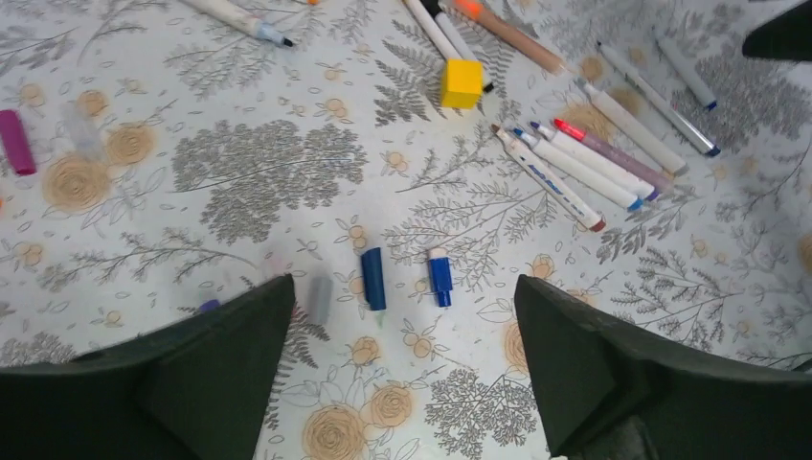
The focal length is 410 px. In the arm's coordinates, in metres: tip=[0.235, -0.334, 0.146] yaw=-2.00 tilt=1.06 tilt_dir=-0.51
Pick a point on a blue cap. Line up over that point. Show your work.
Blue cap: pixel (371, 258)
Where the gripper would land: (377, 298)
Error right in the picture ≈ -0.004 m
Error up in the picture ≈ 0.027 m
Picture right, in the arm's axes = (cos(yaw), sin(yaw)) = (cos(-2.00), sin(-2.00)) = (-0.416, -0.909)
Picture up, in the arm's axes = (-sin(yaw), cos(yaw)) = (0.909, -0.416)
Move = error right × picture right + error up × picture up = -0.004 × (-0.416, -0.909) + 0.027 × (0.909, -0.416) = (0.026, -0.008) m
Target = tip + move = (0.235, -0.334) + (0.026, -0.008) = (0.261, -0.342) m
Length of the move = √(0.026² + (-0.008)²) = 0.027 m
Lined up already (within 0.02 m)? 0.027 ≥ 0.02, so no
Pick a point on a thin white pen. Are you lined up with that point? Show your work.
Thin white pen: pixel (584, 174)
Where the gripper would land: (377, 298)
Error right in the picture ≈ 0.155 m
Error up in the picture ≈ 0.092 m
Picture right, in the arm's axes = (cos(yaw), sin(yaw)) = (cos(-2.00), sin(-2.00)) = (-0.416, -0.909)
Picture up, in the arm's axes = (-sin(yaw), cos(yaw)) = (0.909, -0.416)
Move = error right × picture right + error up × picture up = 0.155 × (-0.416, -0.909) + 0.092 × (0.909, -0.416) = (0.019, -0.179) m
Target = tip + move = (0.235, -0.334) + (0.019, -0.179) = (0.254, -0.513) m
Length of the move = √(0.019² + (-0.179)²) = 0.180 m
Lined up (within 0.02 m)? 0.180 ≥ 0.02, so no
